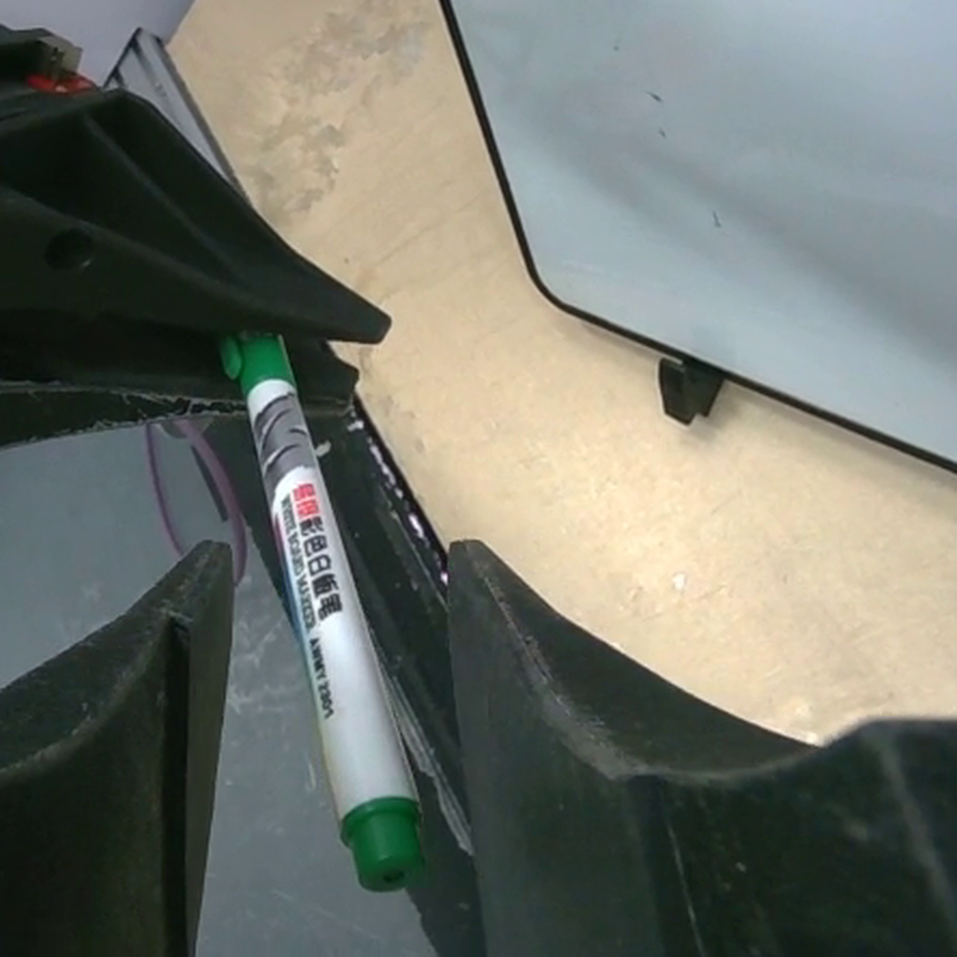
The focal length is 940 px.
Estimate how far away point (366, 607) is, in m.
0.523
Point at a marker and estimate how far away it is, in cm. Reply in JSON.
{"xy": [362, 747], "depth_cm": 11.8}
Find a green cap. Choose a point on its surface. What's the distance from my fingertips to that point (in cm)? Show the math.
Where the fingertips would meet: at (340, 552), depth ≈ 15.0 cm
Green cap: at (381, 837), depth ≈ 11.1 cm
Forward = object depth - fingertip depth = 11.1 - 15.0 = -3.9 cm
Right of the fingertips ≈ 0.5 cm
Down from the fingertips ≈ 3.0 cm
Total distance = sqrt(forward^2 + right^2 + down^2) = sqrt((-3.9)^2 + 0.5^2 + 3.0^2) = 4.9 cm
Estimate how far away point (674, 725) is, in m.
0.073
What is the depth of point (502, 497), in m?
0.476
